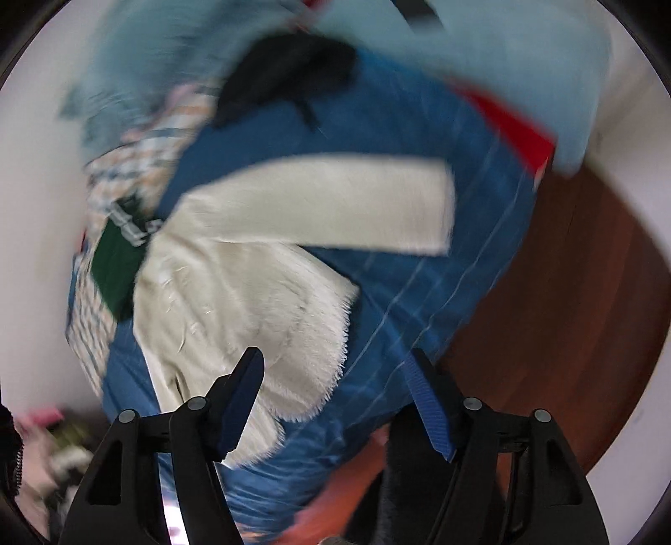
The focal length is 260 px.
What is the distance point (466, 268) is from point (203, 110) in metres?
0.67

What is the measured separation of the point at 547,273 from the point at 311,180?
764 mm

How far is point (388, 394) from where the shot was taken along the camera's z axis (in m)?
0.34

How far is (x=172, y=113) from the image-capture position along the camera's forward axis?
18.80 inches

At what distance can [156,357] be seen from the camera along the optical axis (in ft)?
1.61

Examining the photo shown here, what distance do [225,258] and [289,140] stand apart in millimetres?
233

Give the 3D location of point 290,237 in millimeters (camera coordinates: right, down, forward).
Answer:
(-64, -67, 366)

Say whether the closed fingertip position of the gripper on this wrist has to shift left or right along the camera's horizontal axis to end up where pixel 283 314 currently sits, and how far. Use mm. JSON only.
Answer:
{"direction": "left", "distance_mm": 76}

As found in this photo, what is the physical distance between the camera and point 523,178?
0.859 feet

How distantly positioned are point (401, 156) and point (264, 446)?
51.9cm

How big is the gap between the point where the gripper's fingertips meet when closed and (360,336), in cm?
21.9

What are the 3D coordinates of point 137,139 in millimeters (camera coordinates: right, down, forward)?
(-604, -442, 515)

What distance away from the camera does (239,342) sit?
40.0cm

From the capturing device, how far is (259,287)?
1.266 ft

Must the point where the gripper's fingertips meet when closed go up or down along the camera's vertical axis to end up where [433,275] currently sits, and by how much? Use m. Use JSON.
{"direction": "up", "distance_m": 0.047}

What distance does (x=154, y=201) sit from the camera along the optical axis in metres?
0.52

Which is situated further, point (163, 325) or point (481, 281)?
point (163, 325)

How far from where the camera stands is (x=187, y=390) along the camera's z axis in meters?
0.46

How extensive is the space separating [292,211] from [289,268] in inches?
3.35

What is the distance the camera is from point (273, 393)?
0.37 metres

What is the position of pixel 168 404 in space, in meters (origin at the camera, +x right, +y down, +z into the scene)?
(-0.397, 0.288, 0.469)

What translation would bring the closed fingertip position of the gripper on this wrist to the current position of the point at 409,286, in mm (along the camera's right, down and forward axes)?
(97, -33, 197)

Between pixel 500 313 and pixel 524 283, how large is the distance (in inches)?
4.96

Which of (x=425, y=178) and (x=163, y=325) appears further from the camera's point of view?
(x=163, y=325)
